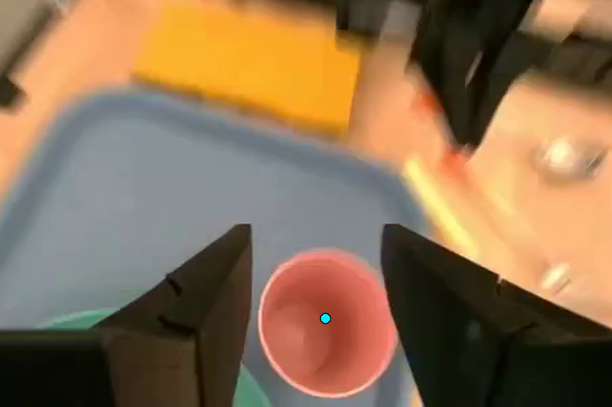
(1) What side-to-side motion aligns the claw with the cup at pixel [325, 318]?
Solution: Right 3.2 centimeters
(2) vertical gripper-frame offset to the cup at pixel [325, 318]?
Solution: Down 18.4 centimeters
